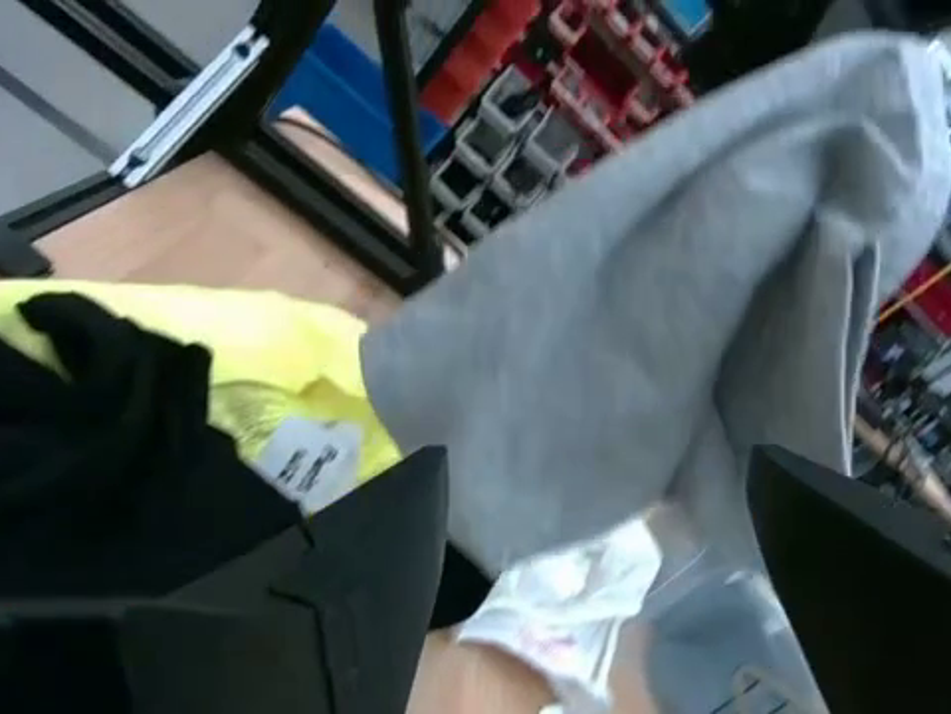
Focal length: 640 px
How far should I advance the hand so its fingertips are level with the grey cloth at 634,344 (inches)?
roughly 2.9 in

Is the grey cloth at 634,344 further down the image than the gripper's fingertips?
no

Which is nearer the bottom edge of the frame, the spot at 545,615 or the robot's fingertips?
the spot at 545,615

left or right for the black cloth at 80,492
left

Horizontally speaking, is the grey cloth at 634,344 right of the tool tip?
yes

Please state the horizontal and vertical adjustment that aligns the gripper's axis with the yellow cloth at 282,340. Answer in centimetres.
left 15.8 cm / down 6.6 cm

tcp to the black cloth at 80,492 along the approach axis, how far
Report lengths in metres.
roughly 0.107 m

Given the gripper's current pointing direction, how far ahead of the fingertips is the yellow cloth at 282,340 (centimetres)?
roughly 26.1 cm

